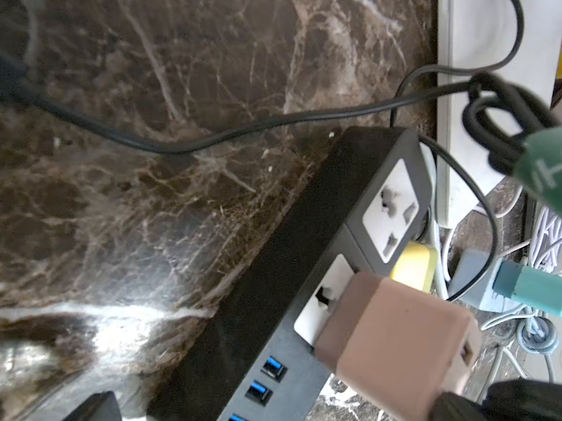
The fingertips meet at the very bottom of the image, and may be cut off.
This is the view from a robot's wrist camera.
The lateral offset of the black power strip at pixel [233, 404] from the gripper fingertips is 13mm to the left.
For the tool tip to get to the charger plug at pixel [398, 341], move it 44mm to the right, 6mm up and 19mm forward.
